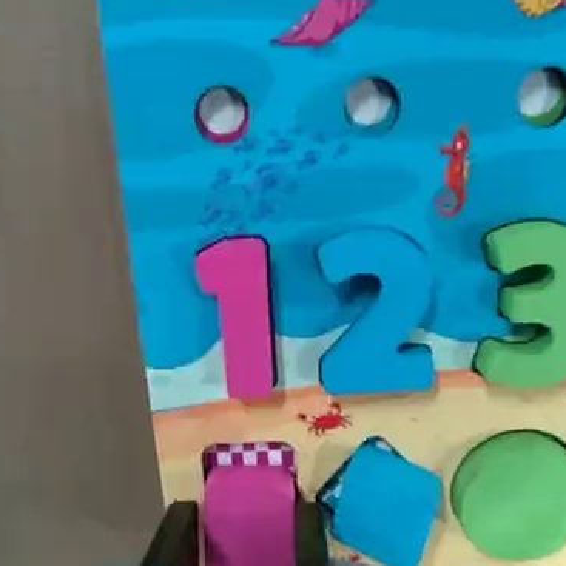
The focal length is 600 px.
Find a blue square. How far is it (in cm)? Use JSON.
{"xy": [387, 503], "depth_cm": 15.5}
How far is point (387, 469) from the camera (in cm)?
15.3
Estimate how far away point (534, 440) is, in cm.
15.3
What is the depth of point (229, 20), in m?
0.129
